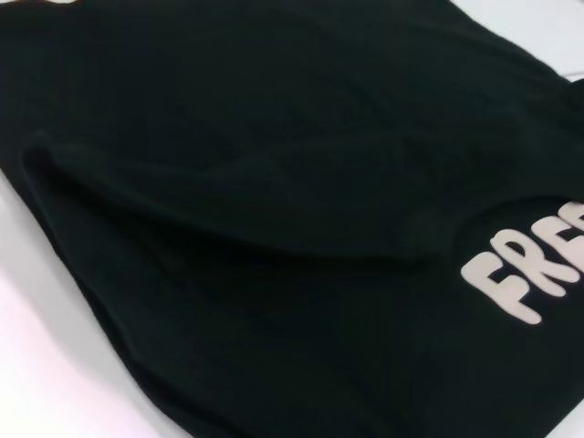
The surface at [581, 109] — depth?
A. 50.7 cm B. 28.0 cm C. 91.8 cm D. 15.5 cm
A

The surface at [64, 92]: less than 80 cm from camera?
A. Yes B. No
A

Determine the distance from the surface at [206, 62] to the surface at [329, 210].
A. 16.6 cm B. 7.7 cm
A

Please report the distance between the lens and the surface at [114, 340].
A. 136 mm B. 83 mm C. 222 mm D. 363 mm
C

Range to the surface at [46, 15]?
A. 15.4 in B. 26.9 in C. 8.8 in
A

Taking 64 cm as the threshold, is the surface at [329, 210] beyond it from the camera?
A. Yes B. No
B

